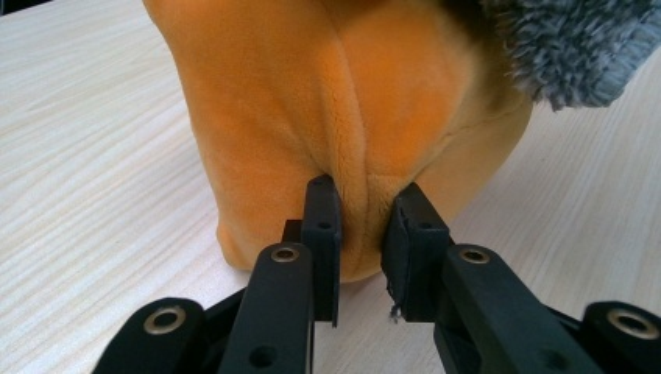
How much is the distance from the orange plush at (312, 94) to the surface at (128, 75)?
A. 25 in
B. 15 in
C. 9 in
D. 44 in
C. 9 in
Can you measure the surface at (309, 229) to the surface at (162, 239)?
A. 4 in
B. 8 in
A. 4 in
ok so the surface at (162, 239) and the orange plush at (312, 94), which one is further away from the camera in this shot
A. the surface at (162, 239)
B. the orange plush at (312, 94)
A. the surface at (162, 239)
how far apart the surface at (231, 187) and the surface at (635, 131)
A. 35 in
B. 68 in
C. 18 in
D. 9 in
D. 9 in
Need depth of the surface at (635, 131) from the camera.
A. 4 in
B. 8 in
B. 8 in
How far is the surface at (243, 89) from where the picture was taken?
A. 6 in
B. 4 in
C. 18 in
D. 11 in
B. 4 in
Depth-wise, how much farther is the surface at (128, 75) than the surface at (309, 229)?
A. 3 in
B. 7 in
B. 7 in
